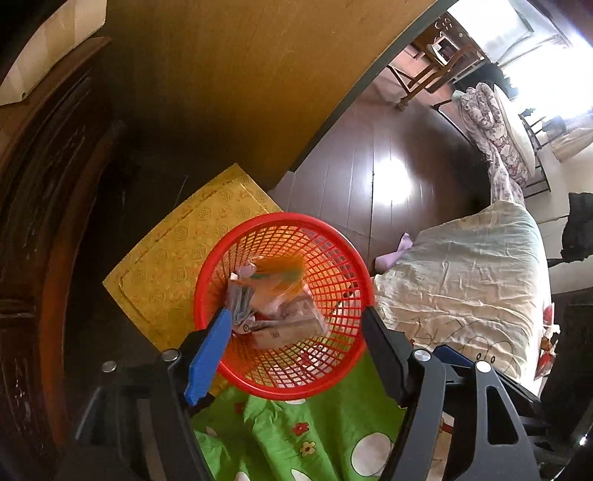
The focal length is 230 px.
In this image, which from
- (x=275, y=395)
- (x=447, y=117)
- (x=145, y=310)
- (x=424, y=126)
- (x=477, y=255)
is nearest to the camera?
(x=275, y=395)

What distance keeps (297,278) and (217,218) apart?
20.2 centimetres

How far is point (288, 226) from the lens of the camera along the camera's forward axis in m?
0.28

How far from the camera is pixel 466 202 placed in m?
1.13

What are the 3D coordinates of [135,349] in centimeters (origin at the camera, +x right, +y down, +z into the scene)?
(-40.0, 24.1, 43.0)

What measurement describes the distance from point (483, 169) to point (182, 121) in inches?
87.38

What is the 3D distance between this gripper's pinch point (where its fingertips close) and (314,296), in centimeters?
23.1

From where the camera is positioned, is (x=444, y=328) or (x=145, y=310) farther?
(x=145, y=310)

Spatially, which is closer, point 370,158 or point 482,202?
point 370,158

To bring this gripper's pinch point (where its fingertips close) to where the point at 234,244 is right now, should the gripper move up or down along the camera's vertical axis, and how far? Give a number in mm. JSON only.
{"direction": "up", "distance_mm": 43}

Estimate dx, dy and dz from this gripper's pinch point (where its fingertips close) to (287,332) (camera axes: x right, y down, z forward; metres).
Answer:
(-0.012, 0.080, 0.187)

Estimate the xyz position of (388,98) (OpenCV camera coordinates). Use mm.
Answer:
(550, -914, 1057)

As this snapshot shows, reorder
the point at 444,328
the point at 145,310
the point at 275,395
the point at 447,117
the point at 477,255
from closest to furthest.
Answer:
the point at 275,395 < the point at 444,328 < the point at 145,310 < the point at 477,255 < the point at 447,117

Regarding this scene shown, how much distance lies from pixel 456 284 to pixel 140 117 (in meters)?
0.80

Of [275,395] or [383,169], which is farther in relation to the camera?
[383,169]

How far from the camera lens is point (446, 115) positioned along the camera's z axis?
1.36 meters

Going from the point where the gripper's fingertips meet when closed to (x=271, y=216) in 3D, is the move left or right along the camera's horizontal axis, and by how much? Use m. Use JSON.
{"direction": "left", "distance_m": 0.027}

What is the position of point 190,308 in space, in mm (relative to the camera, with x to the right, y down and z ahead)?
(-182, 98, 359)

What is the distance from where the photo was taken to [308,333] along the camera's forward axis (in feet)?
1.02

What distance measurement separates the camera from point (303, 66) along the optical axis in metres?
0.27

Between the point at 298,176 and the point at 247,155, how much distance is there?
0.22 metres

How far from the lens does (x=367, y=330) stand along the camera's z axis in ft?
0.34

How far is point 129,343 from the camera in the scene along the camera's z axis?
1.399 ft

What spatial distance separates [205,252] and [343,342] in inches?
10.80

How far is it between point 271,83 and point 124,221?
0.48 m

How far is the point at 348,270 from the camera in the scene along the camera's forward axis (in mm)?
298

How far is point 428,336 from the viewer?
301 millimetres
